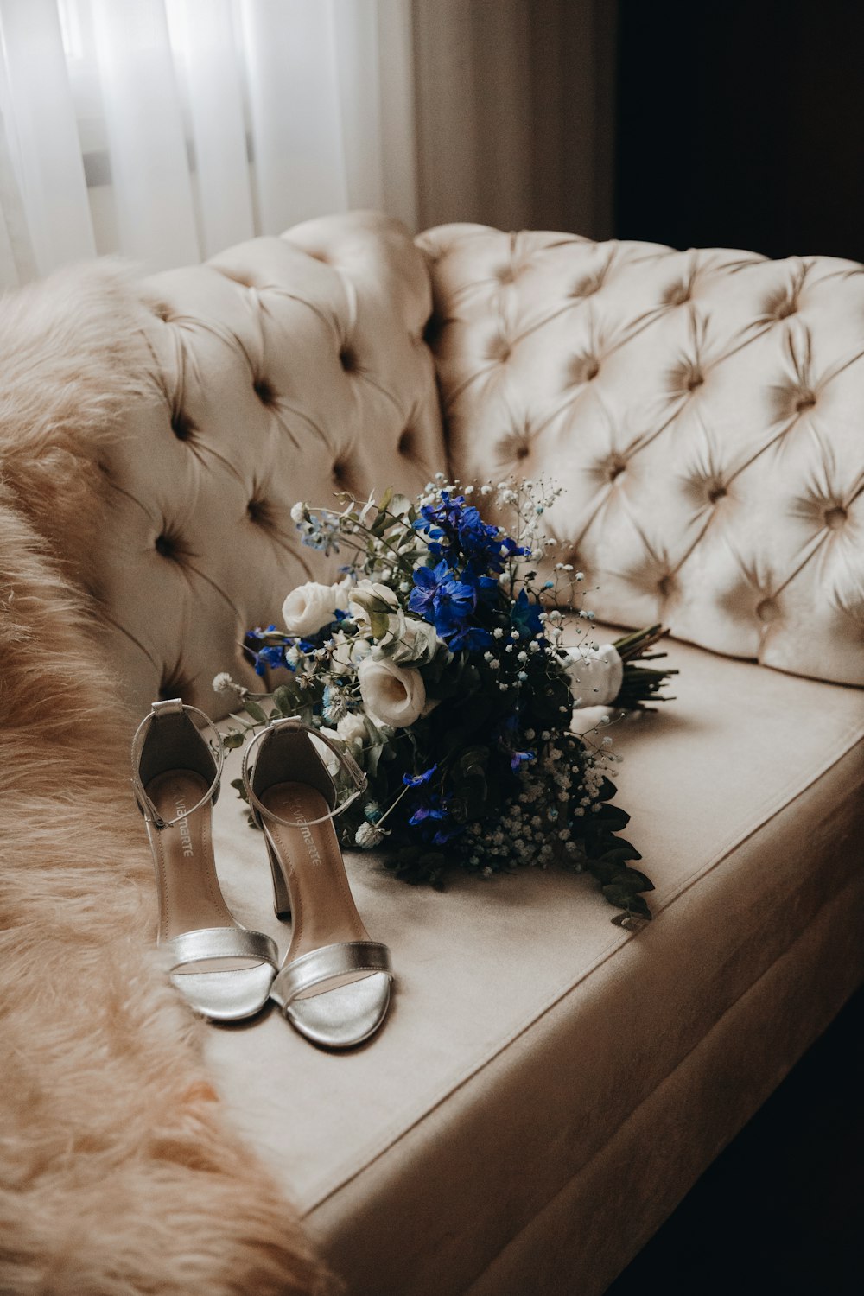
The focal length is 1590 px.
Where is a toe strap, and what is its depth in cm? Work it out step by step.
Position in the image: (328, 967)
Opposite edges: (271, 987), (386, 948)
Span in the image = sqrt((386 - 271)^2 + (987 - 948)^2) = 121 px
Actual span: about 7.7 cm
Distance from the camera = focal length * actual span / span in the image = 1590 * 7.7 / 121 = 101.2 cm
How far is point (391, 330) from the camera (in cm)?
147.1
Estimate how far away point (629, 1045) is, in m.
1.05
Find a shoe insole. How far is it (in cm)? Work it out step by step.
Position in the image: (313, 873)
Opposite edges: (289, 783), (339, 982)
Span in the image = sqrt((339 - 289)^2 + (982 - 783)^2) = 205 px
Actual span: about 13.9 cm
Distance from the camera = focal length * actual span / span in the image = 1590 * 13.9 / 205 = 107.8 cm
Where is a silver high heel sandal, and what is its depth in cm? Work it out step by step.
Position in the image: (315, 889)
Opposite edges: (282, 721), (346, 1047)
Span in the image = sqrt((346 - 282)^2 + (1047 - 721)^2) = 332 px
Actual span: about 22.2 cm
Distance from the camera = focal length * actual span / span in the image = 1590 * 22.2 / 332 = 106.3 cm
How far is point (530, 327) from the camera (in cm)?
149.9
